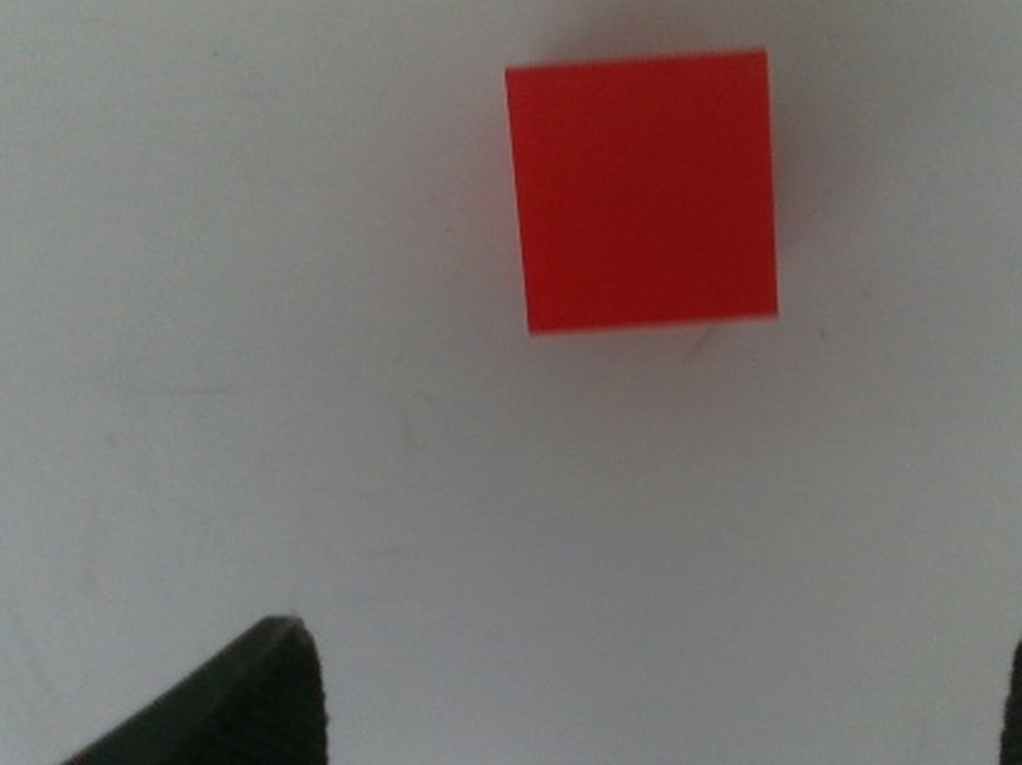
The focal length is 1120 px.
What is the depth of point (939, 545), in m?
0.273
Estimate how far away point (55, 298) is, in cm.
25.7
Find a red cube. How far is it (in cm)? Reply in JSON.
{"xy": [642, 132], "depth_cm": 20.4}
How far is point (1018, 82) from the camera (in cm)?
25.3
